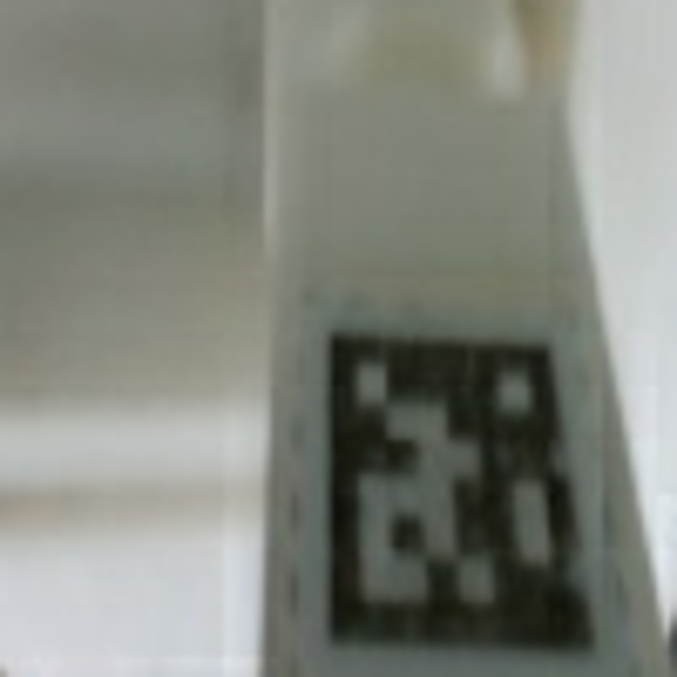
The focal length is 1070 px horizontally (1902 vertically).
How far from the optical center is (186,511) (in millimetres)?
148

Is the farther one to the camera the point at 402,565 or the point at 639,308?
the point at 639,308

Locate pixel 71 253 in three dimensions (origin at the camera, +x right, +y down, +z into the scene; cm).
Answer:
(-3.9, -0.7, 15.9)

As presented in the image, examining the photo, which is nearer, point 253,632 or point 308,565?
point 308,565

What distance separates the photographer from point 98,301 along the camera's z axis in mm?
155

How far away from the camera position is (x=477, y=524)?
0.091 meters

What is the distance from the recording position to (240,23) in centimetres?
15.0

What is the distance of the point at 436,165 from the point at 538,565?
0.031 metres

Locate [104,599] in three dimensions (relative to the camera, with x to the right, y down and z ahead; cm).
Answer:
(-3.2, 2.0, 15.1)

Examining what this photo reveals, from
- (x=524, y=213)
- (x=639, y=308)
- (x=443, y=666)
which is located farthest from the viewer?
(x=639, y=308)

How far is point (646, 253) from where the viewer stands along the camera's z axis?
0.136m

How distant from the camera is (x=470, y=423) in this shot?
9.6 cm

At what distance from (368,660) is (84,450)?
71mm

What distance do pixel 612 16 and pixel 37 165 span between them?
8.3cm

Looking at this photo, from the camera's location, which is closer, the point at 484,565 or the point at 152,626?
the point at 484,565

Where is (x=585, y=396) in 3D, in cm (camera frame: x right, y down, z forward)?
(2.3, 0.3, 9.8)

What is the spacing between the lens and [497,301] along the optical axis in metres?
0.103

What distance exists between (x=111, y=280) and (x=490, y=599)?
0.084m

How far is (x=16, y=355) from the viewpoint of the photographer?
14.9 cm

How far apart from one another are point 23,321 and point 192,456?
0.089 ft

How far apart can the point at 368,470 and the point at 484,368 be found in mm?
13

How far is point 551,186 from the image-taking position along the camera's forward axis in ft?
0.367

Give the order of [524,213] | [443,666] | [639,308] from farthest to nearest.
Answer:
[639,308], [524,213], [443,666]
